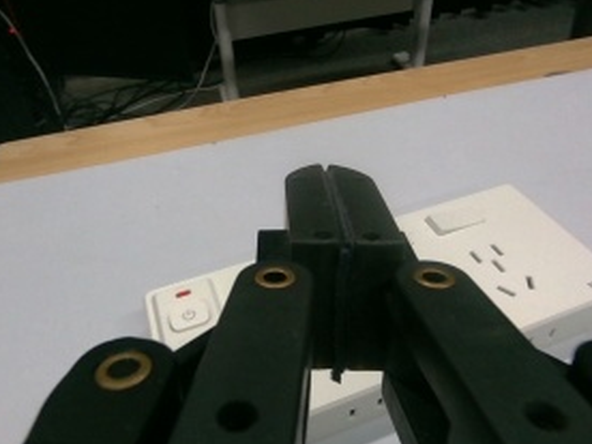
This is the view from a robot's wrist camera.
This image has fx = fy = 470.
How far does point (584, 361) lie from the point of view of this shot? From the look of it, point (584, 361) is 6.1 cm from the camera.
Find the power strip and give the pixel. (481, 254)
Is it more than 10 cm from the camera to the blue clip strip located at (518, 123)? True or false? I don't see a blue clip strip.
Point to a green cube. This photo doesn't show any green cube.
